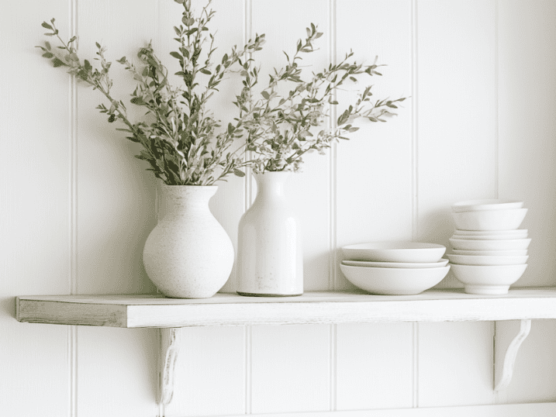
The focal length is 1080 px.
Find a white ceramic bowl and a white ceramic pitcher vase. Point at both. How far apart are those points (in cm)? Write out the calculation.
White ceramic bowl: pixel (395, 279), depth ≈ 173.9 cm
White ceramic pitcher vase: pixel (271, 243), depth ≈ 172.1 cm
Gap in the image plane ≈ 20.6 cm
Depth gap = 173.9 - 172.1 = 1.8 cm
Total distance = √(gap in the image plane² + depth gap²) = √(20.6² + 1.8²) = 20.7 cm
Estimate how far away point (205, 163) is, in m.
1.733
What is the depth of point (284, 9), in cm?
185.0
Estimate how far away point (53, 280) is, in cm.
175.3
